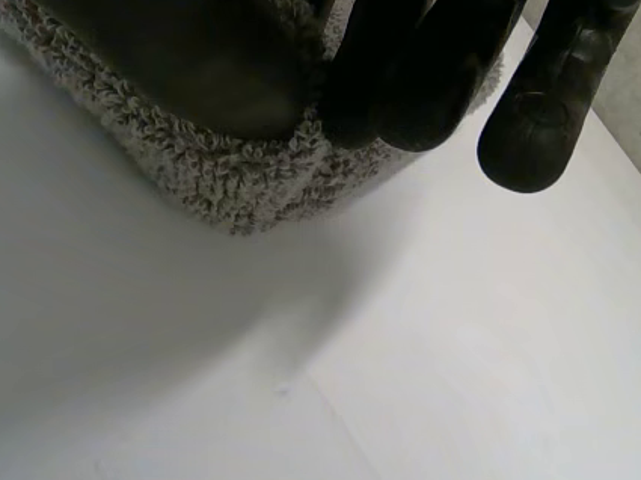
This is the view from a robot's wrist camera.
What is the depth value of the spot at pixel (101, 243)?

~0.127 m

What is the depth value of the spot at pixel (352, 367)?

~0.161 m

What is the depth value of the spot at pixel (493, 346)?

~0.215 m

